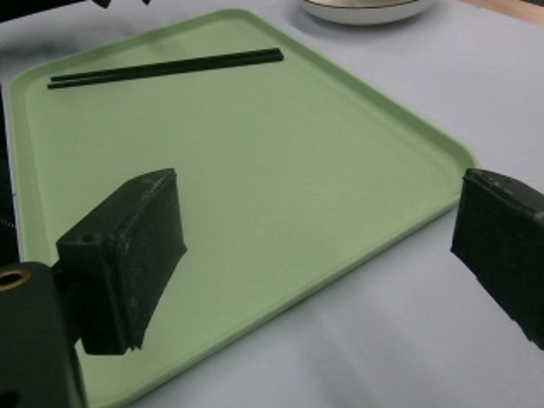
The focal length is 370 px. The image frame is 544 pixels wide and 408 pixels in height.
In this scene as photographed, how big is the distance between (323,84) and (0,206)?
0.391 meters

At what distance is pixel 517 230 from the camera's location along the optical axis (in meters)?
0.077

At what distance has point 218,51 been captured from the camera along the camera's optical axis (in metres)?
0.395

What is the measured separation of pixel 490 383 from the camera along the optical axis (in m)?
0.148

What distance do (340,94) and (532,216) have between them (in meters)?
0.256

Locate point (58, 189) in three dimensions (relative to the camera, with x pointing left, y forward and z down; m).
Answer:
(0.153, 0.277, -0.010)

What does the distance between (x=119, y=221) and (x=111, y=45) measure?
1.348 feet

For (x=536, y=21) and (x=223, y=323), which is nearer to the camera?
(x=223, y=323)

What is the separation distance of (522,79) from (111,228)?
349mm

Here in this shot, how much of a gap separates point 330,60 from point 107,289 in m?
0.312

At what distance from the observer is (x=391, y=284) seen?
0.189 m

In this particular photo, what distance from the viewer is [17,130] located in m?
0.330

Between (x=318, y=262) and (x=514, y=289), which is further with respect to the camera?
(x=318, y=262)

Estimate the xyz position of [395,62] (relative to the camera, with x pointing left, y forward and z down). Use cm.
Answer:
(-11.8, 34.3, -13.5)

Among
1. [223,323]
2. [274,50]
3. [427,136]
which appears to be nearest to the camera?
[223,323]

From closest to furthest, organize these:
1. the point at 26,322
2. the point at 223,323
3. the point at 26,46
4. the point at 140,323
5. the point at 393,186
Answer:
the point at 26,322 < the point at 140,323 < the point at 223,323 < the point at 393,186 < the point at 26,46

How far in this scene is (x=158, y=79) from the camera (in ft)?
1.214

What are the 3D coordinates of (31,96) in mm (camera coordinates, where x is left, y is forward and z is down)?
(235, 378, -106)

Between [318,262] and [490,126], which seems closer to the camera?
[318,262]

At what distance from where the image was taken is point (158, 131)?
1.014ft

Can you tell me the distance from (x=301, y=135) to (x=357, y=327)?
0.504ft

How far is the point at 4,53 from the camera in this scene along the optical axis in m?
0.472

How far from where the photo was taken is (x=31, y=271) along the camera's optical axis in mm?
73
